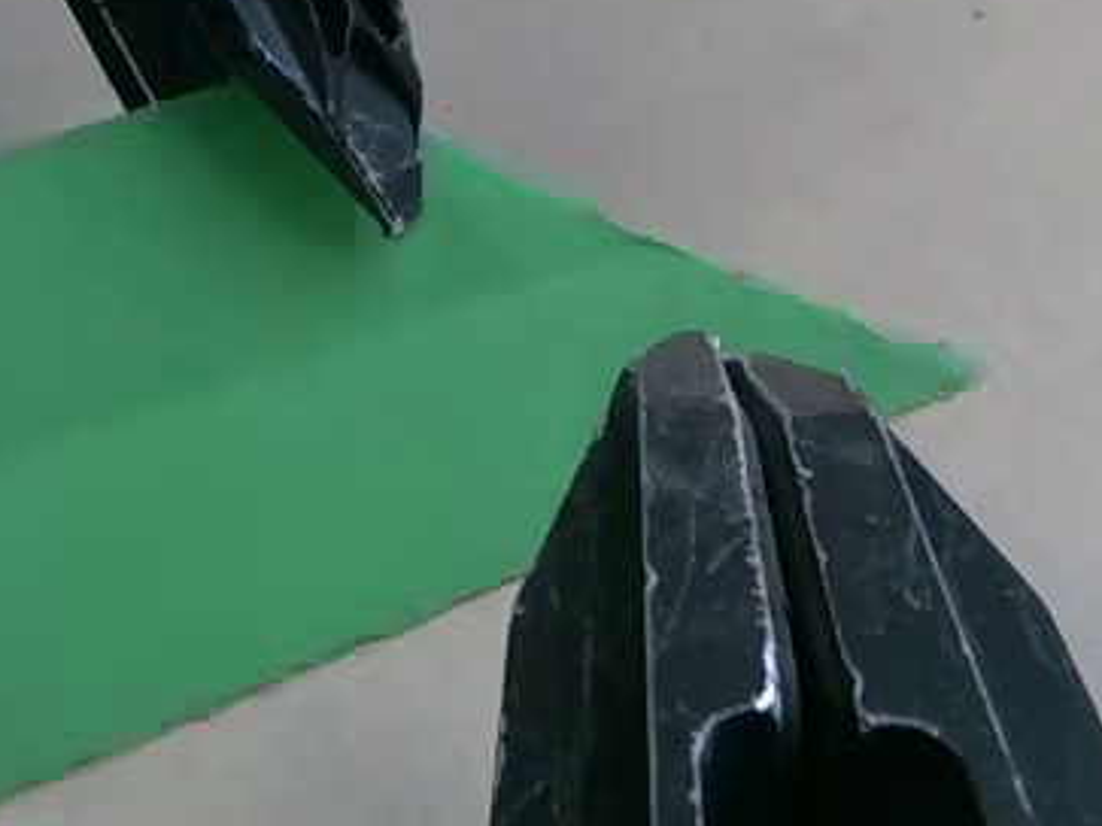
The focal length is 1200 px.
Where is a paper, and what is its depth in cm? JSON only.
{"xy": [110, 429], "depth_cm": 14.5}
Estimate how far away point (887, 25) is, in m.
0.220
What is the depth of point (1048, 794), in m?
0.057
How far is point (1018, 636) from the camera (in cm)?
6.5
